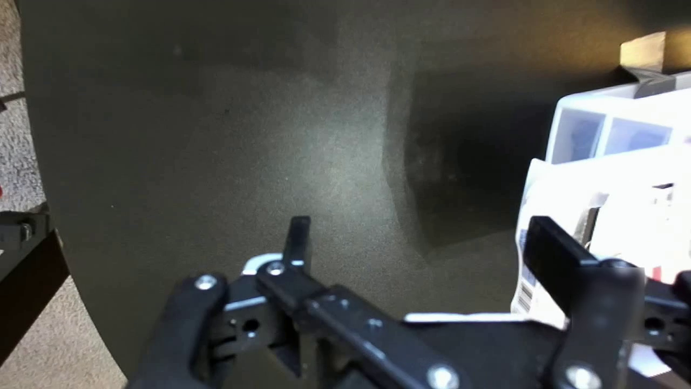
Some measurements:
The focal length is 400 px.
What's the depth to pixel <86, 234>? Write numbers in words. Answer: thirty centimetres
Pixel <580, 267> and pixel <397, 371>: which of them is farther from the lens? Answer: pixel <580, 267>
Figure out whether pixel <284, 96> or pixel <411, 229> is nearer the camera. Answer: pixel <284, 96>
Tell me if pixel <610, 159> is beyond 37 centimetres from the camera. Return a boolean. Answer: false
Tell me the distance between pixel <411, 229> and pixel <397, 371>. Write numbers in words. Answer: thirty centimetres
